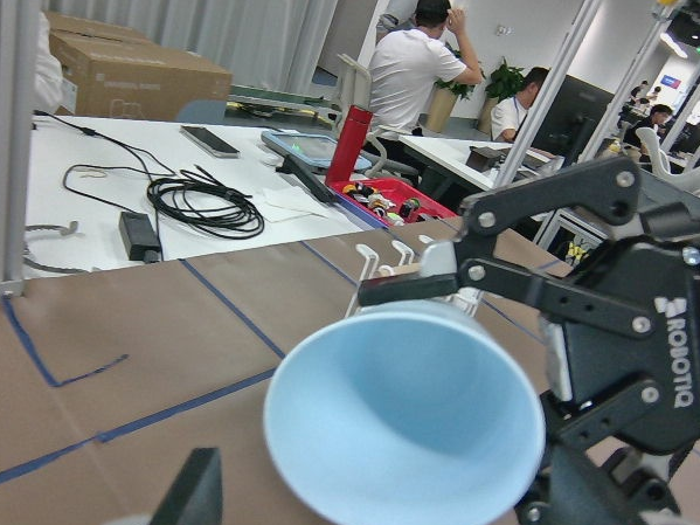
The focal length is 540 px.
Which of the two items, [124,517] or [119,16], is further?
[119,16]

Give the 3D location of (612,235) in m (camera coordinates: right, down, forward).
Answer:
(0.098, -0.010, 0.200)

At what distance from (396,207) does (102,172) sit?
69.6cm

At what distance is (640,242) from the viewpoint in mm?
196

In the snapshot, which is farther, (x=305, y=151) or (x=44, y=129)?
(x=305, y=151)

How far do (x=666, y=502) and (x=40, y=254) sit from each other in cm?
80.8

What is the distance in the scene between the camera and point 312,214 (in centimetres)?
123.7

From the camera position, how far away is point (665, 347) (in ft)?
0.651

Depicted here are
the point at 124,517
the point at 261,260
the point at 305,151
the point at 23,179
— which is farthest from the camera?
the point at 305,151

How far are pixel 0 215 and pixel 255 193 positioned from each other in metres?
0.726

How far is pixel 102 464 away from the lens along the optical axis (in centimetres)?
45.2

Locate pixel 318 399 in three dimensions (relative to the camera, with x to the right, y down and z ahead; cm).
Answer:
(-1.2, 5.2, 20.8)

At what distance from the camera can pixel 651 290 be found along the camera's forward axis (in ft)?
0.646

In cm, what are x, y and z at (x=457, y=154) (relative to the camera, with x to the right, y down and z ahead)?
(45.1, -45.1, 226.4)

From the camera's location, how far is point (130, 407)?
512mm

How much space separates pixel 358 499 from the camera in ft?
0.628

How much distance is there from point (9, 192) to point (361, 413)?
45.7cm

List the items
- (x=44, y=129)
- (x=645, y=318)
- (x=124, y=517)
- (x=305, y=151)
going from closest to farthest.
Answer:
(x=645, y=318), (x=124, y=517), (x=44, y=129), (x=305, y=151)

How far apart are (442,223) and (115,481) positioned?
0.949 meters

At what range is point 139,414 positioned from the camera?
0.509 meters

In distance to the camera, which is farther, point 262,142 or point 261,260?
point 262,142

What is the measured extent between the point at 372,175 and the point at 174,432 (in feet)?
3.930

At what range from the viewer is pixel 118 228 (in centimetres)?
89.8
